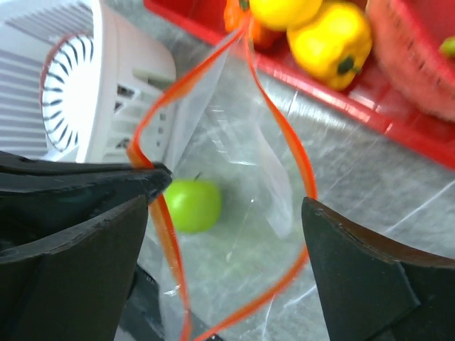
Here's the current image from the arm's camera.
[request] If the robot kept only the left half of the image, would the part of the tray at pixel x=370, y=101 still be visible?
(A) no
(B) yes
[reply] A
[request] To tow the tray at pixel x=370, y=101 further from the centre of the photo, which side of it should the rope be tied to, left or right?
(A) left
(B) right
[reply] B
